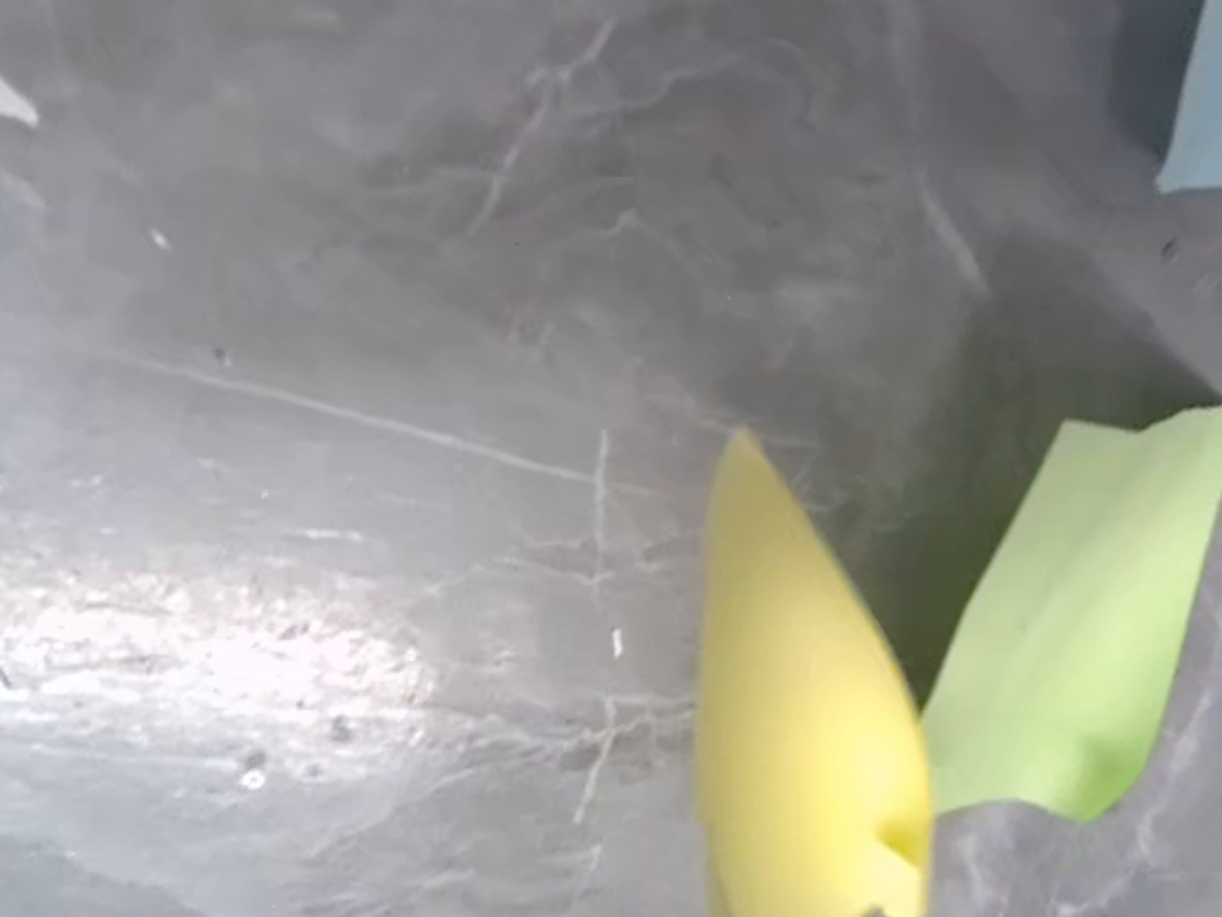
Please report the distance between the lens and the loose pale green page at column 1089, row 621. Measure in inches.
7.9 inches

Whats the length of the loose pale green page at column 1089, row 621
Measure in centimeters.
6.4 centimeters

